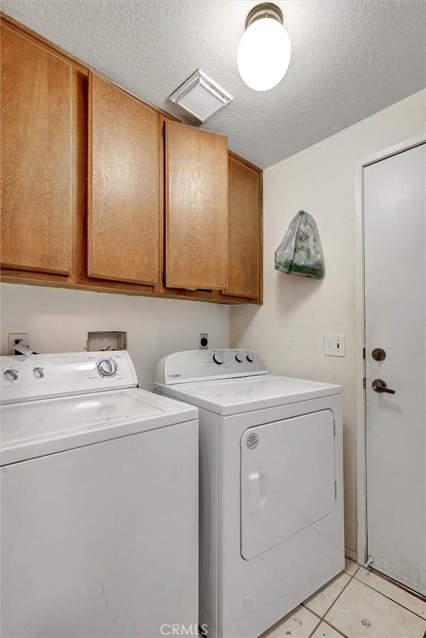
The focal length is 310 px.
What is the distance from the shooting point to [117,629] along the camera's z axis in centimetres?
93

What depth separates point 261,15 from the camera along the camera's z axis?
3.68 feet

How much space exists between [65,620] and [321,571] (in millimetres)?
1192

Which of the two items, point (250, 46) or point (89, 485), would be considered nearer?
point (89, 485)

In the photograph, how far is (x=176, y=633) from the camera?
1053 millimetres

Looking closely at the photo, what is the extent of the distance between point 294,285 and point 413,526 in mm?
1404

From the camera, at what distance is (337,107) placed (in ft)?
5.38

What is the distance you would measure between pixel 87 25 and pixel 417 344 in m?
1.96

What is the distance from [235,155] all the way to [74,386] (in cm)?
173

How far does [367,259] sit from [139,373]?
57.2 inches

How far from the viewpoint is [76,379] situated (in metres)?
1.37

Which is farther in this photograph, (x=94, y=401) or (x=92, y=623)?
(x=94, y=401)

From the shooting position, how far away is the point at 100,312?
1763 mm

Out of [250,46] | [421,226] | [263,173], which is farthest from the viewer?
[263,173]

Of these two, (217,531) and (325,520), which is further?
(325,520)

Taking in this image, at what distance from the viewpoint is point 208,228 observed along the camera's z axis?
5.78 ft

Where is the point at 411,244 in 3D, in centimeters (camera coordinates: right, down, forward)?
(97, -36, 153)

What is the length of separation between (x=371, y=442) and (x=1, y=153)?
2.12m

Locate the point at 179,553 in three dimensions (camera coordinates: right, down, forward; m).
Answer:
(-0.11, 0.80, 1.07)

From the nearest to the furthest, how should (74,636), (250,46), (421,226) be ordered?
1. (74,636)
2. (250,46)
3. (421,226)

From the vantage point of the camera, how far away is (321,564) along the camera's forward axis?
58.6 inches

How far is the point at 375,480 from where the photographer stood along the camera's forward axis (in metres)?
1.63

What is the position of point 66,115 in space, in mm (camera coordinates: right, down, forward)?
(-618, -860, 1320)
